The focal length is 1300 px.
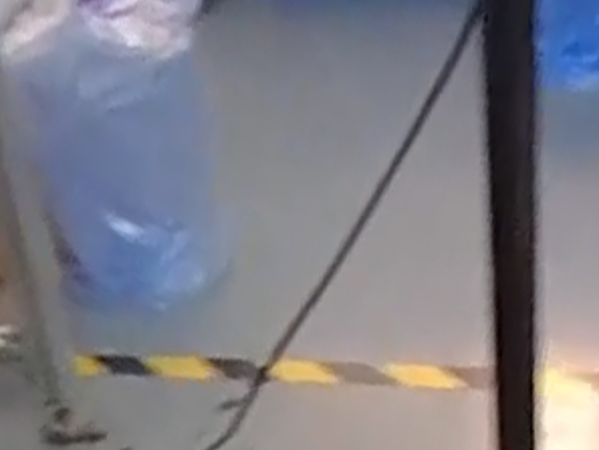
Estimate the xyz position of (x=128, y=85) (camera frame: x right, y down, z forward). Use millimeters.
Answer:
(-211, -171, 1603)

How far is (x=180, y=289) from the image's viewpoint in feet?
6.046

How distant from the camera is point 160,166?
169.9 centimetres

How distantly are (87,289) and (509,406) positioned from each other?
0.888 metres

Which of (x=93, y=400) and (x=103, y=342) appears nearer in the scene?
(x=93, y=400)

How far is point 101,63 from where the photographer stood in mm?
1575

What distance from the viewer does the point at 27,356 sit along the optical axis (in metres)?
1.628

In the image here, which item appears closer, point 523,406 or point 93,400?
point 523,406

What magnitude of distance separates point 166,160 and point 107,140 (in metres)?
0.081

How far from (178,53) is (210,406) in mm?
457

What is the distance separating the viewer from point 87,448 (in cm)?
156.6

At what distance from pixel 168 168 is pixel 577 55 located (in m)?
0.774

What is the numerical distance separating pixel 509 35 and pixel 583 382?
0.878 meters

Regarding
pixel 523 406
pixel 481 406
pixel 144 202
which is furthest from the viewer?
pixel 144 202

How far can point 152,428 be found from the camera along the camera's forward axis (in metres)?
1.676

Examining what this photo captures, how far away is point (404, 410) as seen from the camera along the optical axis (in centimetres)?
161.1

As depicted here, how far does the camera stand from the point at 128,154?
1684mm

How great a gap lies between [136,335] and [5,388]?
11.95 inches

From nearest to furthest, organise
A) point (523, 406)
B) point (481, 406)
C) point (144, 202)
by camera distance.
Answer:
point (523, 406)
point (481, 406)
point (144, 202)

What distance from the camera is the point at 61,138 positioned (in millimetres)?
1656

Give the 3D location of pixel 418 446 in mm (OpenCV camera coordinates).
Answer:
(143, 266, 1556)

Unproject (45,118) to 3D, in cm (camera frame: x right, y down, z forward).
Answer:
(-32.0, -13.5, 163.6)

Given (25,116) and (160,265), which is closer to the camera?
(25,116)
